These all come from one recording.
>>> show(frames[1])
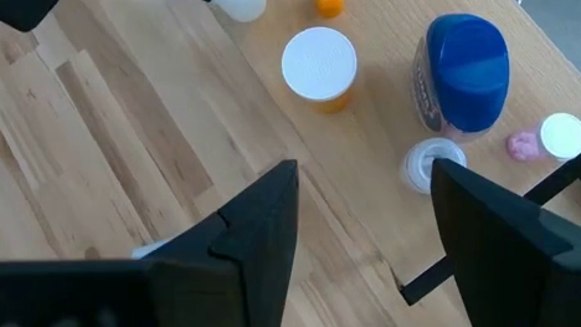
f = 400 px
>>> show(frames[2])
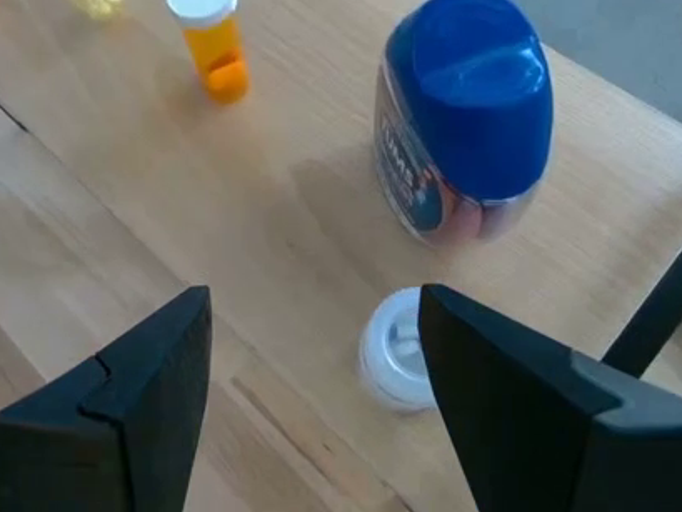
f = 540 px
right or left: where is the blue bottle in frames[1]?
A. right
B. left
A
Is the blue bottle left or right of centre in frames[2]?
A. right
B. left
A
